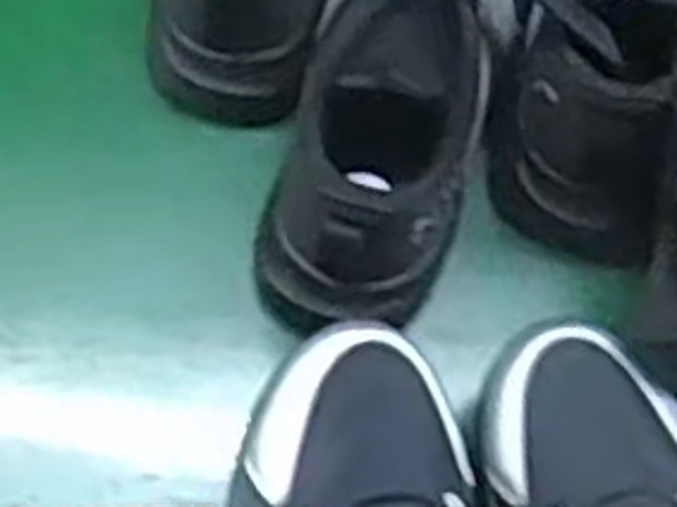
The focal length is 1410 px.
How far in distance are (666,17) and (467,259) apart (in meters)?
0.141

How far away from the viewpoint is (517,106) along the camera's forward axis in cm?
65.6

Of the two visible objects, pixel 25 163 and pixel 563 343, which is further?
pixel 25 163

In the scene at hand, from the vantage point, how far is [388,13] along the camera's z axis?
23.65 inches

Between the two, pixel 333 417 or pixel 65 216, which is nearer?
pixel 333 417

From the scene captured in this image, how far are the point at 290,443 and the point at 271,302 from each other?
106mm

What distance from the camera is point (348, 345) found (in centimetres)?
56.5

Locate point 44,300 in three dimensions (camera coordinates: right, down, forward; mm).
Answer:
(-134, 22, 635)

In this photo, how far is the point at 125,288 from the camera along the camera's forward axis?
0.643 metres

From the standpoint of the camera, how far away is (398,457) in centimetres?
55.3

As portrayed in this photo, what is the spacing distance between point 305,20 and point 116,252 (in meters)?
0.137

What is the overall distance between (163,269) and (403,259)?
0.395 feet

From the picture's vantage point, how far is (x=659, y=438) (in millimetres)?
566

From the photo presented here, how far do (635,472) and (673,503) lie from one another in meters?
0.018

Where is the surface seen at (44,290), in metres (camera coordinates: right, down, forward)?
(-0.135, 0.017, 0.637)

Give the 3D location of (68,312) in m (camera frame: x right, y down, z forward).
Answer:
(-0.123, 0.027, 0.635)

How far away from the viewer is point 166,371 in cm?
63.2

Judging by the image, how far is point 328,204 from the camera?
54.9cm

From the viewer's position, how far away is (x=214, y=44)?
632 millimetres

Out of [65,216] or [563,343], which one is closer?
[563,343]
